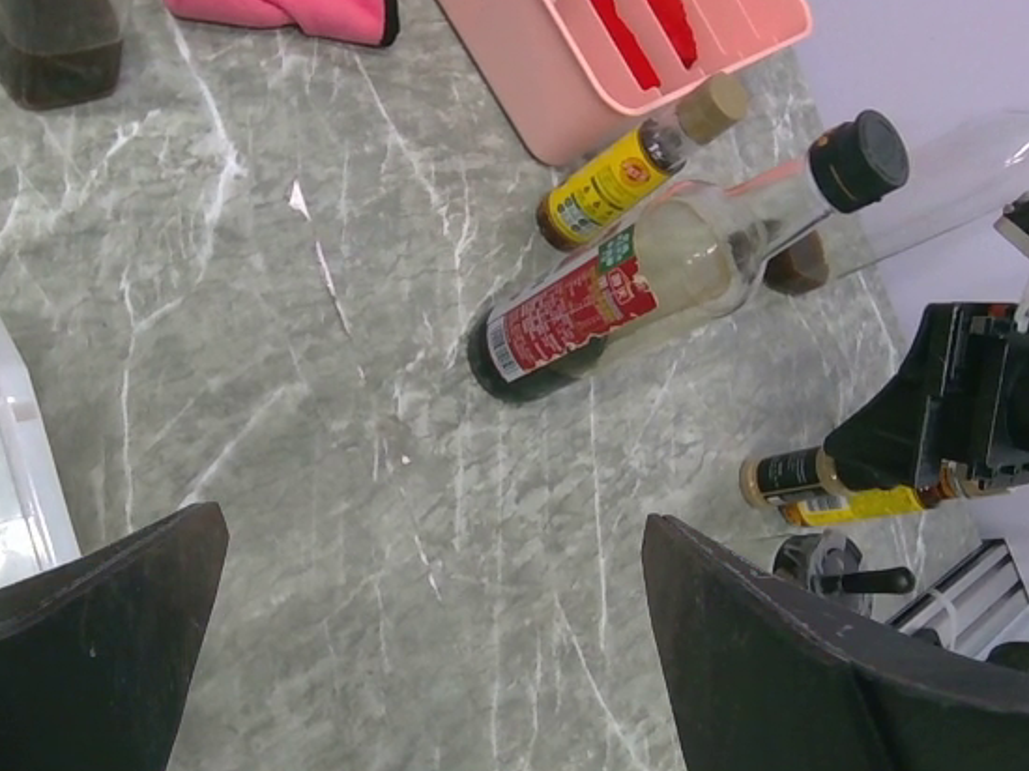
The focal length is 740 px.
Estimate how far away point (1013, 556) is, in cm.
74.1
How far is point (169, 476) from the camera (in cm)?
35.2
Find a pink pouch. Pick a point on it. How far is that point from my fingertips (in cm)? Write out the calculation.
Where the fingertips would meet: at (432, 528), depth ≈ 14.9 cm
Pink pouch: at (341, 14), depth ≈ 44.1 cm
Ahead = object depth - fingertip depth = 44.1 - 14.9 = 29.2 cm
Right of the fingertips ≈ -6.7 cm
Down from the fingertips ≈ -27.7 cm
Total distance = √(ahead² + right² + down²) = √(29.2² + (-6.7)² + (-27.7)²) = 40.8 cm
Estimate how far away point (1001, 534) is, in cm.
74.4
